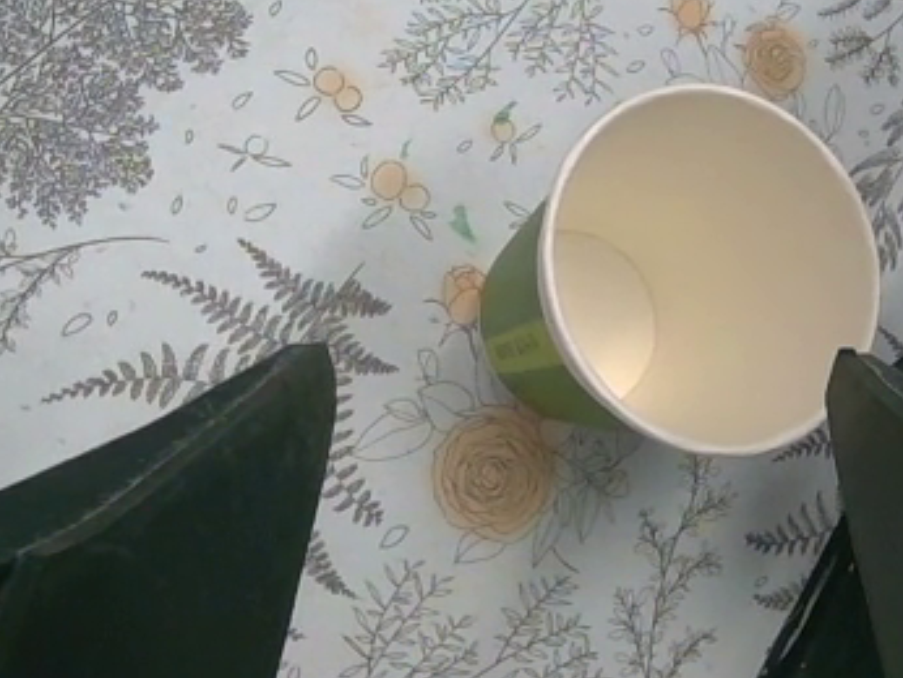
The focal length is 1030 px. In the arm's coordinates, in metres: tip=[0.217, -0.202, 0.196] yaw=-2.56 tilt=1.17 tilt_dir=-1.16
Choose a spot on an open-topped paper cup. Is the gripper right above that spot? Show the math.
Open-topped paper cup: at (690, 280)
Going straight down, the gripper lands at: (367, 448)
Offset right in the picture: about 0.092 m
Offset up in the picture: about 0.053 m
Picture right, in the arm's axes = (cos(yaw), sin(yaw)) = (cos(-2.56), sin(-2.56)) = (-0.836, -0.549)
Picture up, in the arm's axes = (-sin(yaw), cos(yaw)) = (0.549, -0.836)
Move = offset right * picture right + offset up * picture up = 0.092 * (-0.836, -0.549) + 0.053 * (0.549, -0.836) = (-0.048, -0.095) m
Goal = tip + move = (0.217, -0.202) + (-0.048, -0.095) = (0.169, -0.297) m
Length of the move = sqrt((-0.048)^2 + (-0.095)^2) = 0.106 m
Lined up (within 0.02 m)? 0.106 >= 0.02, so no
